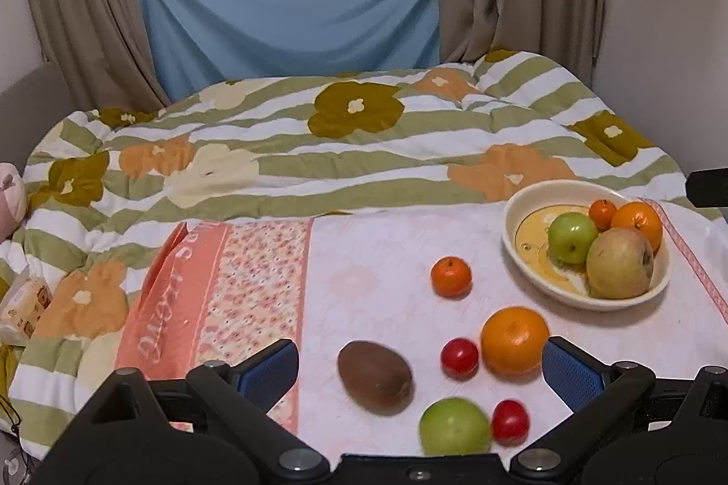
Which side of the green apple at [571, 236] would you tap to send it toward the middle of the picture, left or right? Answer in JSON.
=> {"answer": "right"}
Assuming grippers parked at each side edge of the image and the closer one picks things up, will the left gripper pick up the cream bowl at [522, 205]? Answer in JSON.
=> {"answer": "no"}
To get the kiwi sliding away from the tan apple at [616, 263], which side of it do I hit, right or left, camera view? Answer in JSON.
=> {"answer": "right"}
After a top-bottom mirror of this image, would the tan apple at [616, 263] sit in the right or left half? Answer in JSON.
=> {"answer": "right"}
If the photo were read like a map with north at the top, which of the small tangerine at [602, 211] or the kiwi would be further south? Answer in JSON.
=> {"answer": "the kiwi"}
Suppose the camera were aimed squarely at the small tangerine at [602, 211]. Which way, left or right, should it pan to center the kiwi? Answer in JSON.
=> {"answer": "left"}
